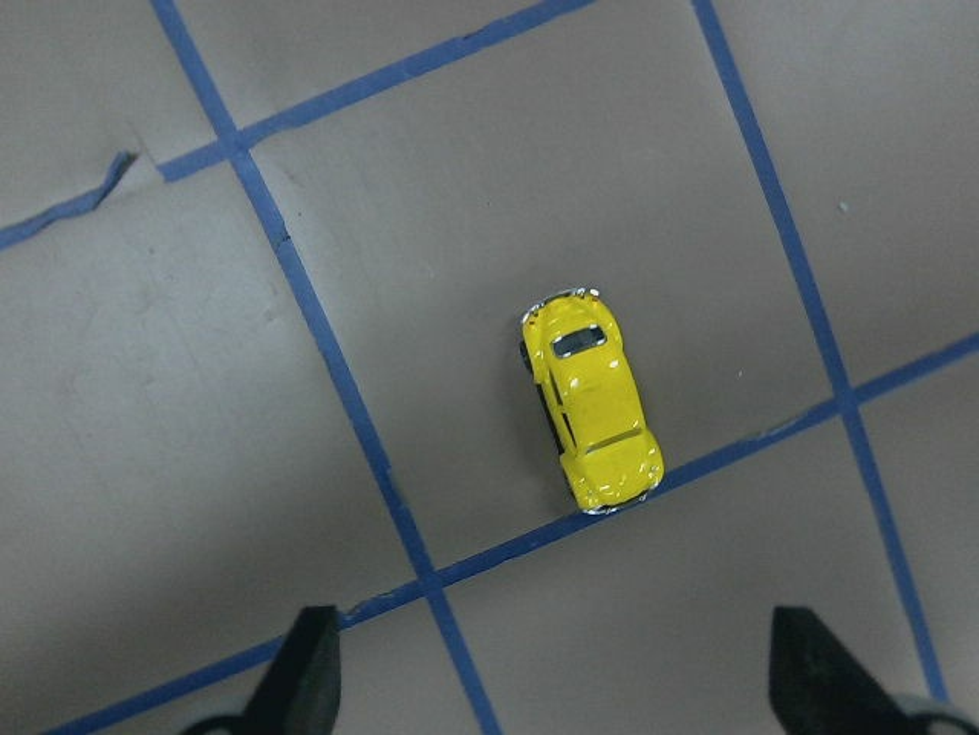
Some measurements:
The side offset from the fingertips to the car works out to 2.4 centimeters right.
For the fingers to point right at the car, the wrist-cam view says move up.
